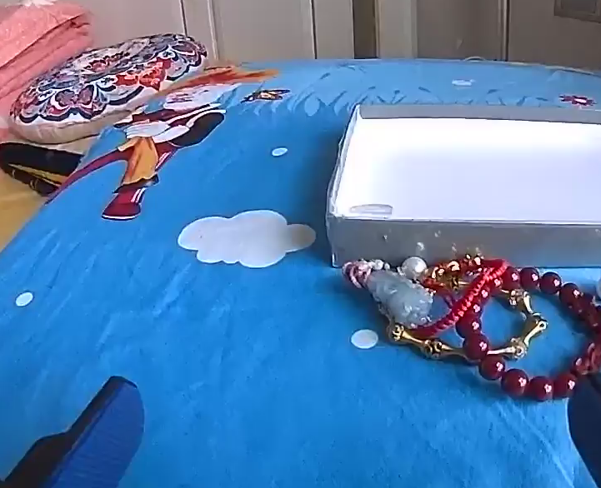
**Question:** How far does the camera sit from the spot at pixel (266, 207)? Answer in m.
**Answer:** 0.35m or so.

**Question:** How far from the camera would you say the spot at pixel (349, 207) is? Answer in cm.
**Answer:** The depth is 33cm.

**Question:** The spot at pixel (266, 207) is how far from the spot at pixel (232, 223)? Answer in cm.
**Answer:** I get 3cm.

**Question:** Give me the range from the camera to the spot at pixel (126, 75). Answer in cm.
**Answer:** Approximately 77cm.

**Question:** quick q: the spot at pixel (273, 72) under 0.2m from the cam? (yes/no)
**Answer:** no

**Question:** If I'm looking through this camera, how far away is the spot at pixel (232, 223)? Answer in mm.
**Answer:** Depth: 344mm.

